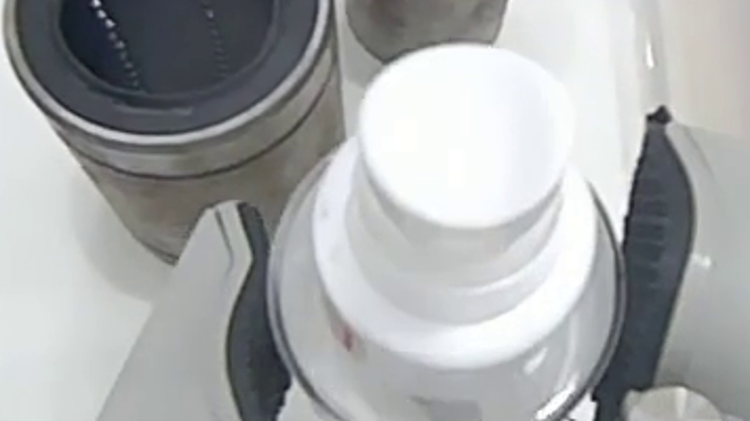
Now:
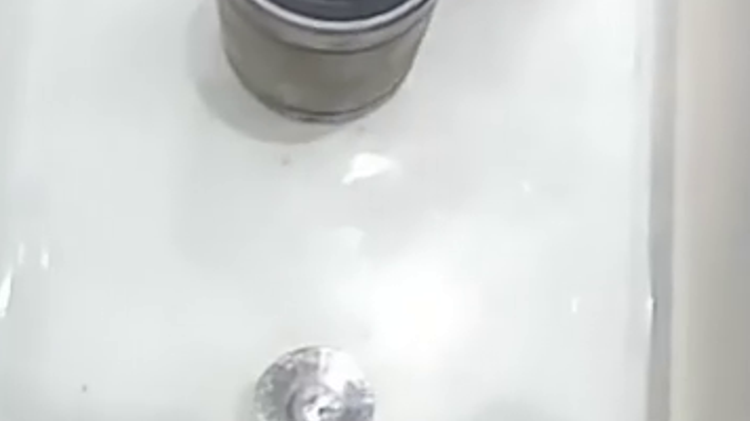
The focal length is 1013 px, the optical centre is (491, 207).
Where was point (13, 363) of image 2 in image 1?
out of view
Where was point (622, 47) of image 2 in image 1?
[605, 148]
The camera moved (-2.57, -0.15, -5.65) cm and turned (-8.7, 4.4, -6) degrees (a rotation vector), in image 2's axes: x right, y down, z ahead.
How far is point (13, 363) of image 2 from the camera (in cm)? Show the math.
Same point in image 1: out of view, so can't triangulate
Depth ≈ 24.4 cm
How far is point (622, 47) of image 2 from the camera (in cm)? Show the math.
Same point in image 1: (605, 148)
Lens distortion: small
Corrected for the turn = (605, 148) rotated by (8.7, -4.4, 6) degrees = (542, 1)
Parallax in x = 542 - 622 = -80 px
Pixels from centre = 542 - 491 = 51 px
Depth = (focal length × move right - pixels from centre × move ahead) / parallax = (1013 × (-2.57) - 51 × (-5.65)) / (-80) = (-2603.41 - (-288.15)) / (-80) = -2315.26 / (-80) = 28.9 cm
